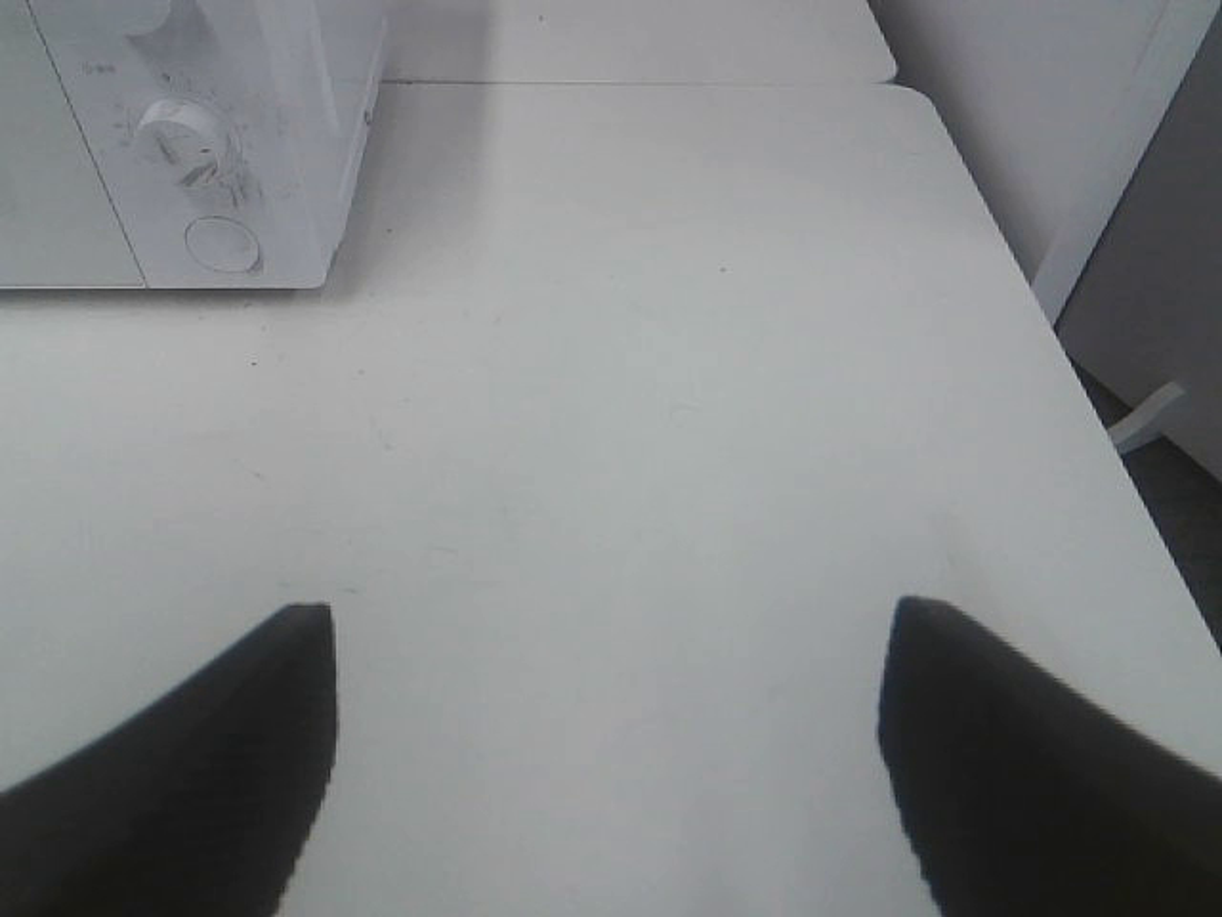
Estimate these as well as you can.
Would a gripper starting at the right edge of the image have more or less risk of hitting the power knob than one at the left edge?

less

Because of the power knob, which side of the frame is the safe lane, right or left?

right

